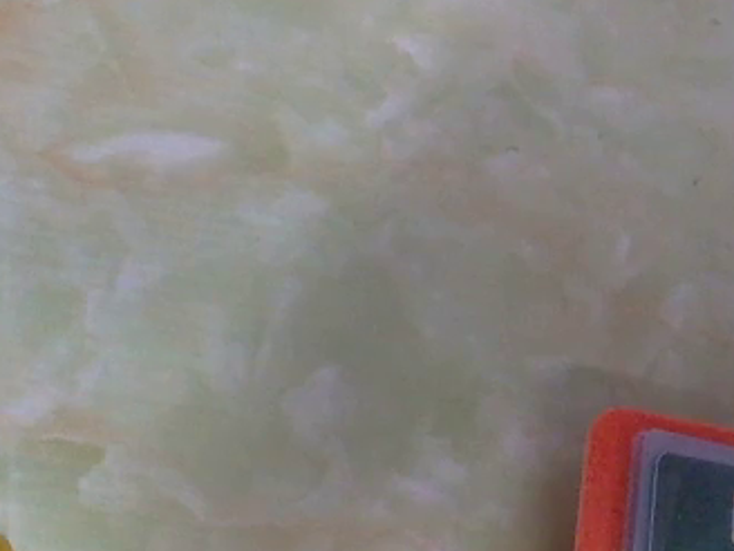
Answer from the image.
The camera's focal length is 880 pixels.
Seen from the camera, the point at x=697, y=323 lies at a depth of 212 mm.
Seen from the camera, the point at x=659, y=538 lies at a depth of 176 mm.
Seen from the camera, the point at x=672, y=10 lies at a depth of 228 mm.
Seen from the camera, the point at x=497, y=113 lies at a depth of 210 mm.
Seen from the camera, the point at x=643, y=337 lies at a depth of 208 mm.
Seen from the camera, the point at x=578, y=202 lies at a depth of 210 mm.
